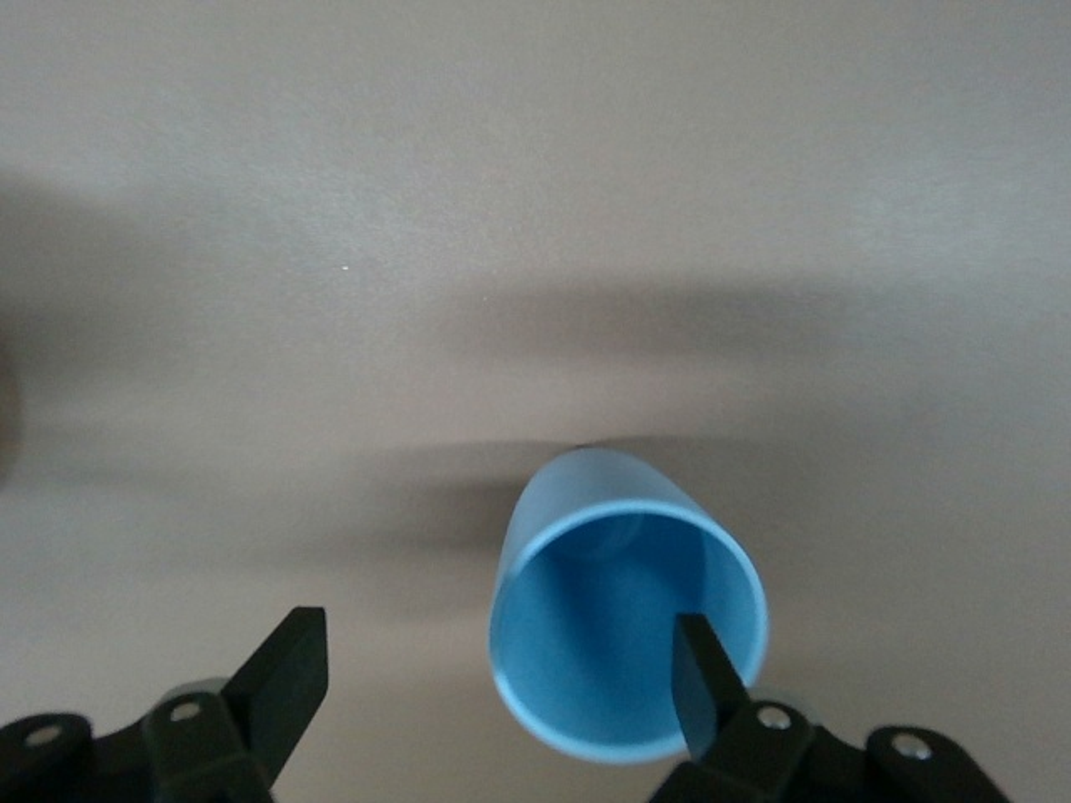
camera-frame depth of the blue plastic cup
283 mm.

